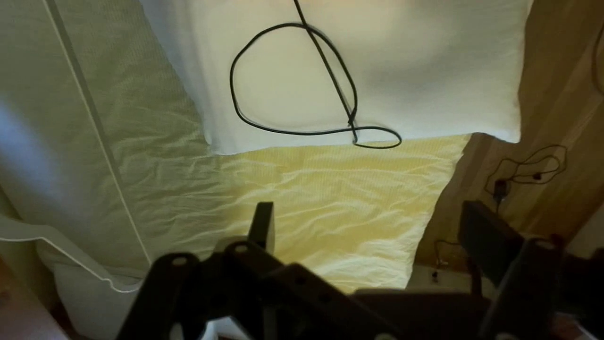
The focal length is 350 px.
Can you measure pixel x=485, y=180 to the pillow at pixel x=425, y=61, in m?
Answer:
Roughly 1.46 m
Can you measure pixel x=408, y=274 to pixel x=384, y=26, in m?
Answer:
Roughly 0.87 m
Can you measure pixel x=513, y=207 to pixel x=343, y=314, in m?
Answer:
Roughly 2.12 m
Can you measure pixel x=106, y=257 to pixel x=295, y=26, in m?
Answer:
Roughly 1.29 m
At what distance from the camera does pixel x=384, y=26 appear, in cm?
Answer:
Roughly 55 cm
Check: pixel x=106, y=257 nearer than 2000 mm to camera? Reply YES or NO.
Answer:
YES
